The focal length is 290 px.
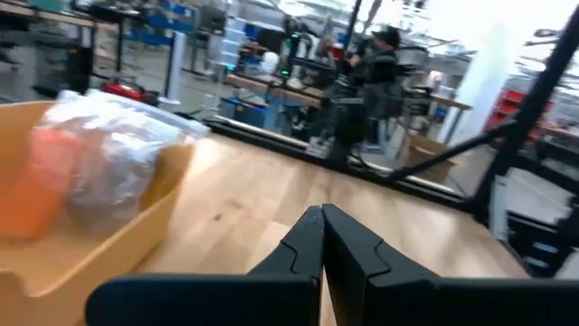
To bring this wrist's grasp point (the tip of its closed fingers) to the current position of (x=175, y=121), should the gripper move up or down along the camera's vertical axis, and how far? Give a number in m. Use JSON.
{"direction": "up", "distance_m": 0.067}

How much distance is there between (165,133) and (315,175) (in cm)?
43.5

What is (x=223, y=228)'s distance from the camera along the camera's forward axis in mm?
409

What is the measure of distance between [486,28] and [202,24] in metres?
4.388

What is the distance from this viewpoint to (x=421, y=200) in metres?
0.716

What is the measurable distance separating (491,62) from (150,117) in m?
5.491

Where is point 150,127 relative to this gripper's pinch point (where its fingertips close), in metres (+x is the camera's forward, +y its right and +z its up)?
(0.189, -0.154, 0.058)

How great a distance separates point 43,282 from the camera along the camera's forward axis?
0.257 meters

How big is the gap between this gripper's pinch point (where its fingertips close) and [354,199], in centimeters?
52.2

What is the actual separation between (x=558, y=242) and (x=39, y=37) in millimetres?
4389

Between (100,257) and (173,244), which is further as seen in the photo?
(173,244)

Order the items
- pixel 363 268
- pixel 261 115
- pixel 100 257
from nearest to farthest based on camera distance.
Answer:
1. pixel 363 268
2. pixel 100 257
3. pixel 261 115

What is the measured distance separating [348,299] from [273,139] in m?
0.762

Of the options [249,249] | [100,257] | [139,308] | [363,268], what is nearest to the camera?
[139,308]

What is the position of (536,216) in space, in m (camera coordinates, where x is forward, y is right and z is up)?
(0.744, 0.628, -0.132)

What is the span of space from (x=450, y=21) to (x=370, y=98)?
16.643ft

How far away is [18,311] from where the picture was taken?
0.177 meters

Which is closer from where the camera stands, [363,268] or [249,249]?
[363,268]

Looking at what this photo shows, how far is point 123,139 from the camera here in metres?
0.290

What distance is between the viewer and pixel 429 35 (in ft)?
15.365

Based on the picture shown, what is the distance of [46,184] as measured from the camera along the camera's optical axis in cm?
28.3

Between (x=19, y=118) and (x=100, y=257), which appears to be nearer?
(x=100, y=257)

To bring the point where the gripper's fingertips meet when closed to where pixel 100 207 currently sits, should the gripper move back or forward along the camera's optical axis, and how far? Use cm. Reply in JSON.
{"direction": "forward", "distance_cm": 17.6}

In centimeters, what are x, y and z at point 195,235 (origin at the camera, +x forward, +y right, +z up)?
(38.0, -12.4, -9.2)

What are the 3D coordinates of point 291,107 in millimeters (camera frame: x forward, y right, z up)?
(2391, 3, 472)

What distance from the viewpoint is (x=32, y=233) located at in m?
0.291

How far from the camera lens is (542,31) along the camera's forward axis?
414.8cm
